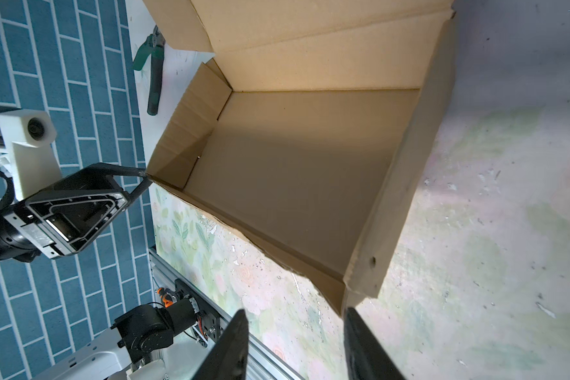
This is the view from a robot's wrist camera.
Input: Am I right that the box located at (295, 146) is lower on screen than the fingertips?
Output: Nope
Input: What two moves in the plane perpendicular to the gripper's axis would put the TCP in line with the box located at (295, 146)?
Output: Right by 0.3 centimeters, up by 3.0 centimeters
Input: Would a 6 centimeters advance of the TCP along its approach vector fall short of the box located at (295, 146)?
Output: Yep
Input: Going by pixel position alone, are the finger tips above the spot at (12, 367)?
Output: Yep
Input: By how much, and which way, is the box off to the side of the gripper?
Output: Right by 0.3 centimeters
